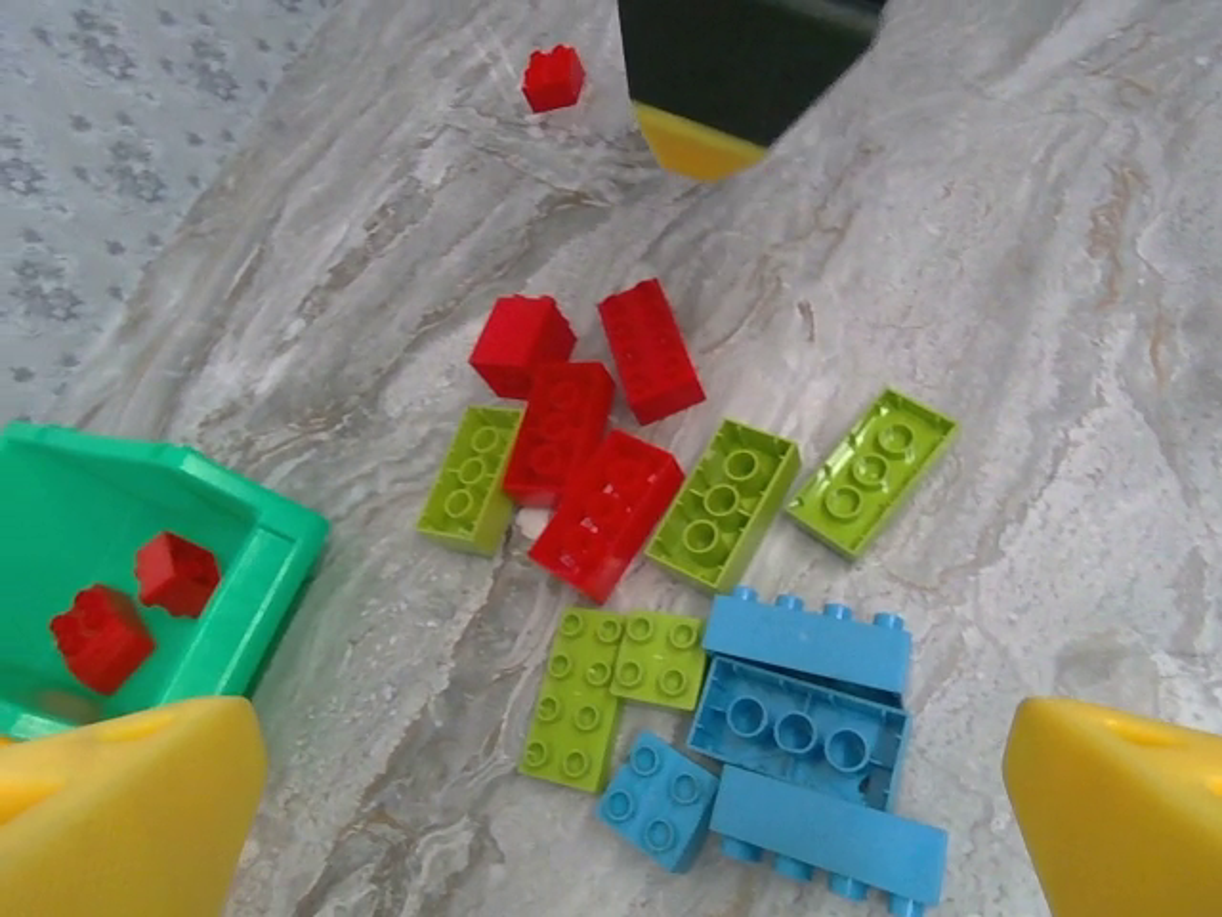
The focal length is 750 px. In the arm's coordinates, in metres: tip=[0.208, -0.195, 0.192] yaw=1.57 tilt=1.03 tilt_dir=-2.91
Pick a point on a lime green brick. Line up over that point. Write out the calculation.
Lime green brick: at (711, 533)
Spot straight below the gripper: (820, 835)
Error right in the picture ~ -0.029 m
Error up in the picture ~ 0.105 m
Picture right, in the arm's axes = (cos(yaw), sin(yaw)) = (cos(1.57), sin(1.57)) = (0.001, 1.000)
Picture up, in the arm's axes = (-sin(yaw), cos(yaw)) = (-1.000, 0.001)
Move = error right * picture right + error up * picture up = -0.029 * (0.001, 1.000) + 0.105 * (-1.000, 0.001) = (-0.105, -0.029) m
Goal = tip + move = (0.208, -0.195) + (-0.105, -0.029) = (0.103, -0.224) m
Distance to move = sqrt((-0.105)**2 + (-0.029)**2) = 0.109 m
Lined up before moving (within 0.02 m)? 0.109 >= 0.02, so no
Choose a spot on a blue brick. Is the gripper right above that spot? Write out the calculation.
Blue brick: at (804, 734)
Spot straight below the gripper: (820, 835)
Error right in the picture ~ -0.003 m
Error up in the picture ~ 0.030 m
Picture right, in the arm's axes = (cos(yaw), sin(yaw)) = (cos(1.57), sin(1.57)) = (0.001, 1.000)
Picture up, in the arm's axes = (-sin(yaw), cos(yaw)) = (-1.000, 0.001)
Move = error right * picture right + error up * picture up = -0.003 * (0.001, 1.000) + 0.030 * (-1.000, 0.001) = (-0.030, -0.003) m
Goal = tip + move = (0.208, -0.195) + (-0.030, -0.003) = (0.178, -0.198) m
Distance to move = sqrt((-0.030)**2 + (-0.003)**2) = 0.030 m
Lined up (within 0.02 m)? 0.030 >= 0.02, so no
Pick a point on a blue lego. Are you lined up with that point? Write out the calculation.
Blue lego: at (659, 797)
Spot straight below the gripper: (820, 835)
Error right in the picture ~ -0.051 m
Error up in the picture ~ 0.013 m
Picture right, in the arm's axes = (cos(yaw), sin(yaw)) = (cos(1.57), sin(1.57)) = (0.001, 1.000)
Picture up, in the arm's axes = (-sin(yaw), cos(yaw)) = (-1.000, 0.001)
Move = error right * picture right + error up * picture up = -0.051 * (0.001, 1.000) + 0.013 * (-1.000, 0.001) = (-0.013, -0.051) m
Goal = tip + move = (0.208, -0.195) + (-0.013, -0.051) = (0.195, -0.246) m
Distance to move = sqrt((-0.013)**2 + (-0.051)**2) = 0.053 m
Lined up (within 0.02 m)? 0.053 >= 0.02, so no
